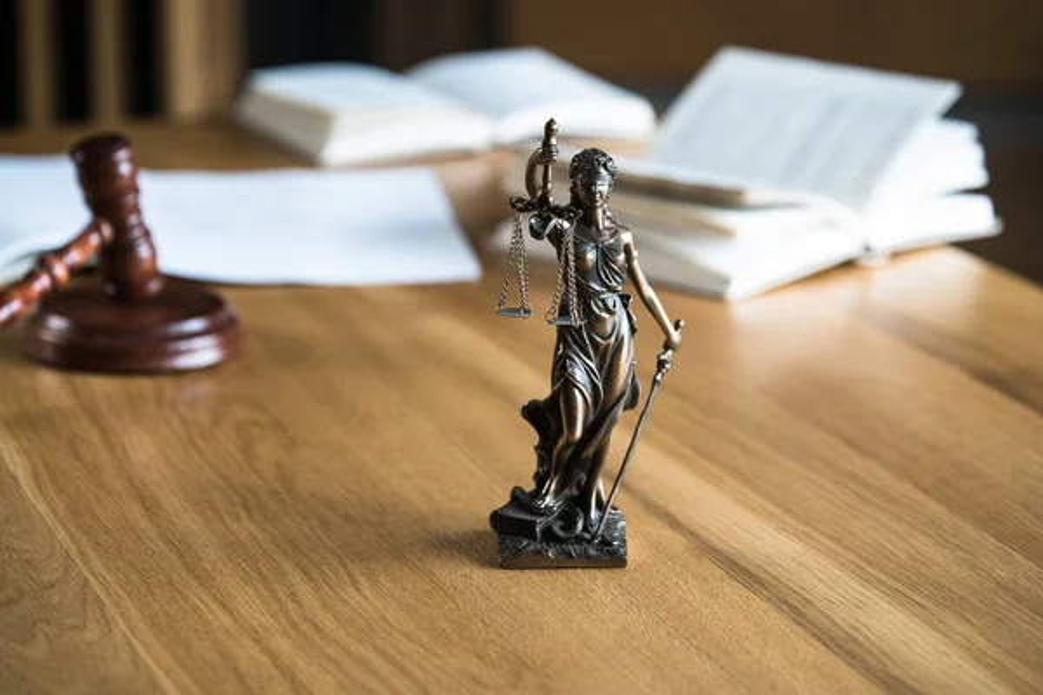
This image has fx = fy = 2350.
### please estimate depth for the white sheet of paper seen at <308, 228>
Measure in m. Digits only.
1.540

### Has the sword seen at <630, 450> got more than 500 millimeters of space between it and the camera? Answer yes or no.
Yes

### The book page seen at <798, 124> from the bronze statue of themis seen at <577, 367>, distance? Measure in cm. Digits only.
56.5

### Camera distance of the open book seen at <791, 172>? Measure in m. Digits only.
1.534

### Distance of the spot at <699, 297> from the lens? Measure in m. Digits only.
1.433

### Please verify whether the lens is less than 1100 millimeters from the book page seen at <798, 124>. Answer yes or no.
No

